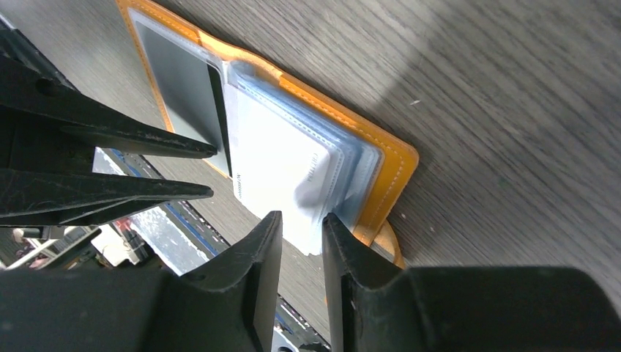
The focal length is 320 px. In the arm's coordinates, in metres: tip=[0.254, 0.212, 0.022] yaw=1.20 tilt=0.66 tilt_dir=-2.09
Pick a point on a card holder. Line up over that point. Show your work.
Card holder: at (216, 53)
Going straight down, the gripper lands at: (303, 215)
Error right in the image ≈ -0.047 m
Error up in the image ≈ 0.064 m
Image right, in the arm's axes = (cos(yaw), sin(yaw)) = (cos(1.20), sin(1.20)) = (0.362, 0.932)
Image up, in the arm's axes = (-sin(yaw), cos(yaw)) = (-0.932, 0.362)
Move = error right × image right + error up × image up = -0.047 × (0.362, 0.932) + 0.064 × (-0.932, 0.362) = (-0.077, -0.021) m
Goal = tip + move = (0.254, 0.212) + (-0.077, -0.021) = (0.177, 0.191) m
Length of the move = √((-0.077)² + (-0.021)²) = 0.080 m
Lined up before the move (within 0.02 m)? 0.080 ≥ 0.02, so no
